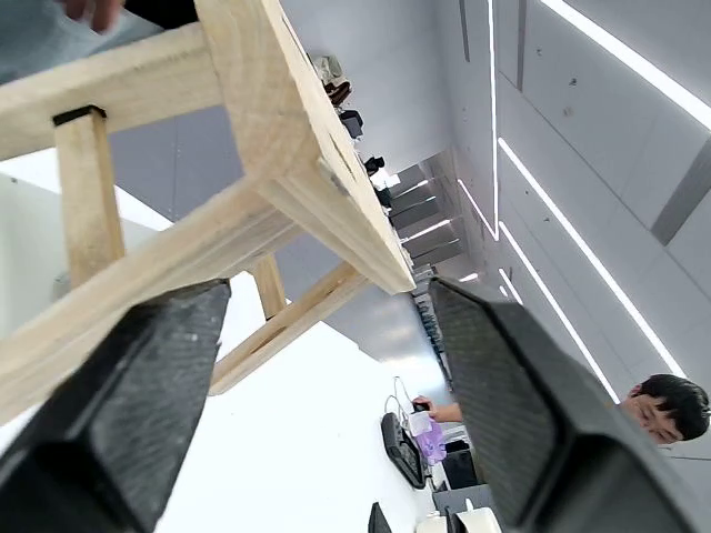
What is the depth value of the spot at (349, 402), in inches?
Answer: 24.3 inches
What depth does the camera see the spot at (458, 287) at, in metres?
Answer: 0.082 metres
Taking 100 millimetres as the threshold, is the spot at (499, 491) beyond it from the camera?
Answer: No
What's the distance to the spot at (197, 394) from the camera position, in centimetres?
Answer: 7.9 centimetres
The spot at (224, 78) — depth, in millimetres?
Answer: 95 millimetres
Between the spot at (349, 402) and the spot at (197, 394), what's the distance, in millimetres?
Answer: 576 millimetres
